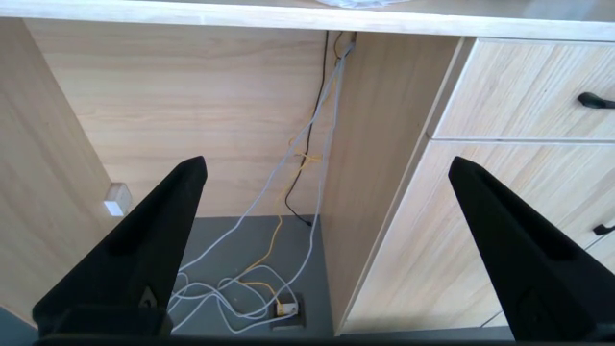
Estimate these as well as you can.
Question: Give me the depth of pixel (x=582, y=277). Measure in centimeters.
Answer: 7.5

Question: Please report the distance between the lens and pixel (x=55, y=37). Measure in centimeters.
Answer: 72.8

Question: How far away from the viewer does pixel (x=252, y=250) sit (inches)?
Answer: 45.3

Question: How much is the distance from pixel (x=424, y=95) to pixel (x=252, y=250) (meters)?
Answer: 0.901

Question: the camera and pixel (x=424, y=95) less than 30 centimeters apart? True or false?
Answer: False

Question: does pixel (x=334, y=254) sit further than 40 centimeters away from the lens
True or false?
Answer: True

